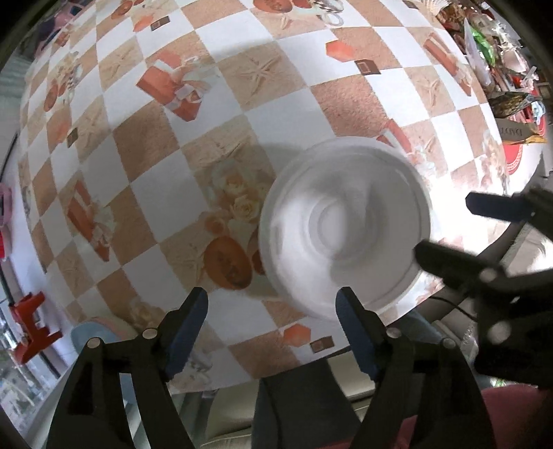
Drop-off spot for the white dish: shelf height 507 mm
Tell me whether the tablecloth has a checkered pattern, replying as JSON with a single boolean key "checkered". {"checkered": true}
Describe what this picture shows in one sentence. A view from above shows a round white dish on a table covered with a beige-and-white checkered, seashell-patterned cloth, with black gripper parts at the edges and clutter around the table.
What's the camera depth reading for the white plates @ <345, 228>? Roughly is fine. Use a full sentence. The white plates @ <345, 228> lie at roughly 171 mm from the camera.
I'd like to know the distance between the desk @ <242, 114> and the white plates @ <345, 228>. Roughly is fine. Use a full sentence. The vector from the desk @ <242, 114> to the white plates @ <345, 228> has a length of 128 mm.
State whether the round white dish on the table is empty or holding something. The round white dish is empty.
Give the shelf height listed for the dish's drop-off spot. 507 mm
